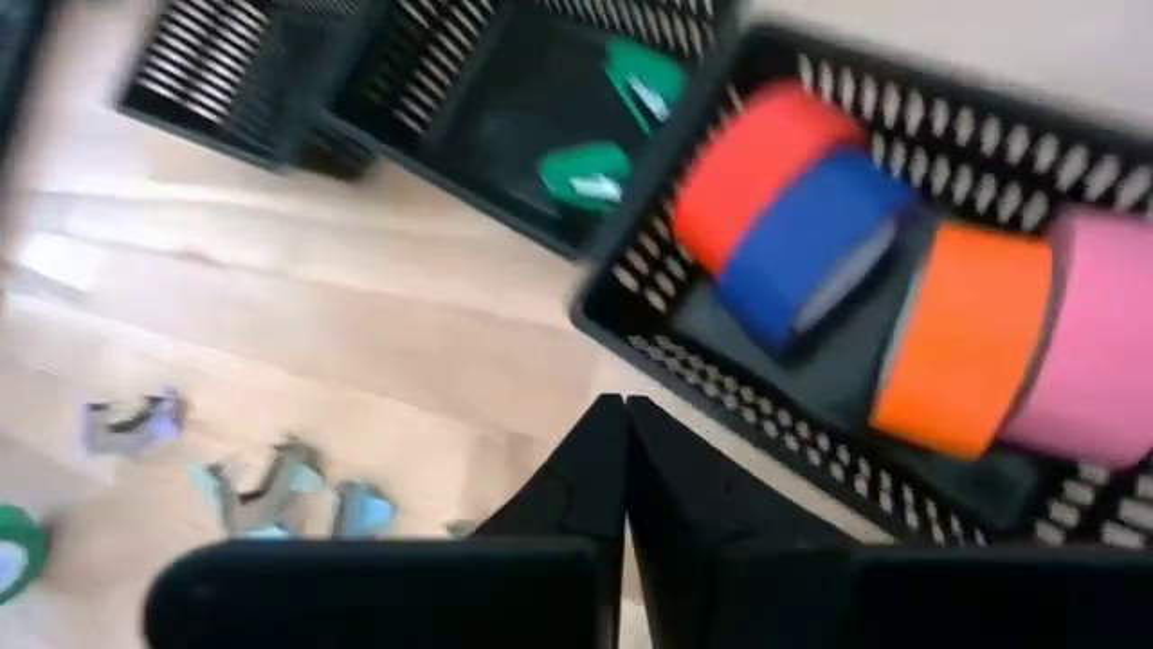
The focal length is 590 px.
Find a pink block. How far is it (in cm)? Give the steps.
Position in the image: (1083, 420)
Edge pixels: (1072, 458), (1132, 218)
Size in pixels = sqrt((1132 - 1072)**2 + (458 - 218)**2) = 247 px
True size ~ 5.7 cm
Depth = focal length * true size / size in pixels = 590 * 5.7 / 247 = 13.6 cm
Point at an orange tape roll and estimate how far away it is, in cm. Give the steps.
Position in the image: (970, 325)
Edge pixels: (928, 447), (1004, 234)
Size in pixels = sqrt((1004 - 928)**2 + (447 - 234)**2) = 226 px
True size ~ 5.7 cm
Depth = focal length * true size / size in pixels = 590 * 5.7 / 226 = 14.9 cm
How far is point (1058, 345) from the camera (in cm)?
13.3
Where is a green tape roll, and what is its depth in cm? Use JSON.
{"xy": [29, 543], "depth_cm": 34.3}
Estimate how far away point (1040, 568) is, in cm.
3.4
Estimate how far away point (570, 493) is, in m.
0.068
